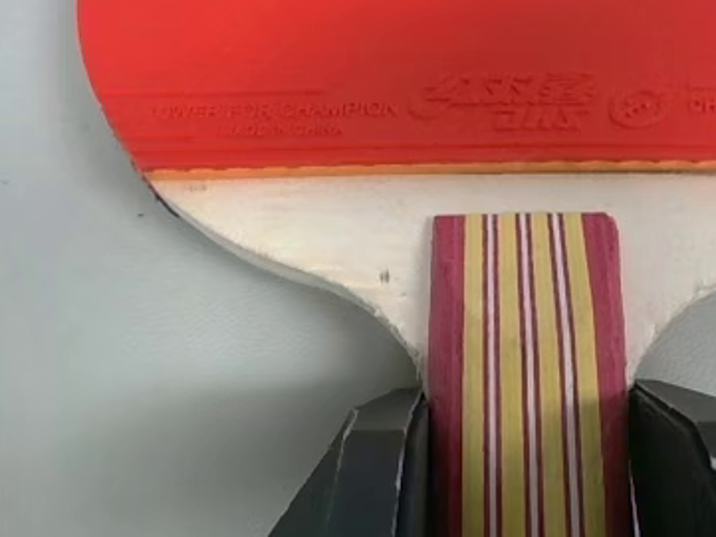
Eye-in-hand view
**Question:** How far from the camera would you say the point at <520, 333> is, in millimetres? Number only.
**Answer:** 91

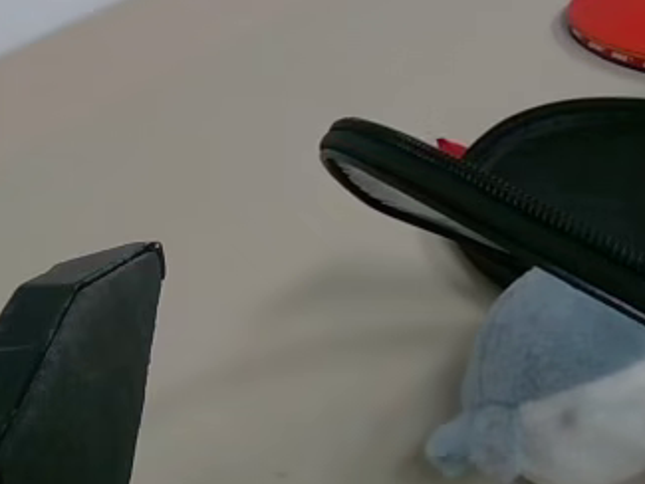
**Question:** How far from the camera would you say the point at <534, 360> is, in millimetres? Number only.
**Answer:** 209

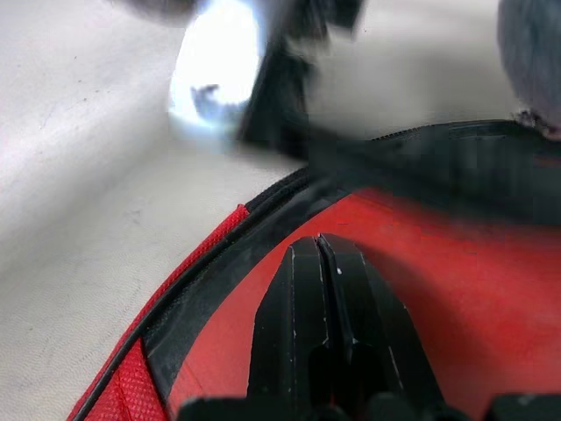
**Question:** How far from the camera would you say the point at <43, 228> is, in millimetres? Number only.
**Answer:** 142

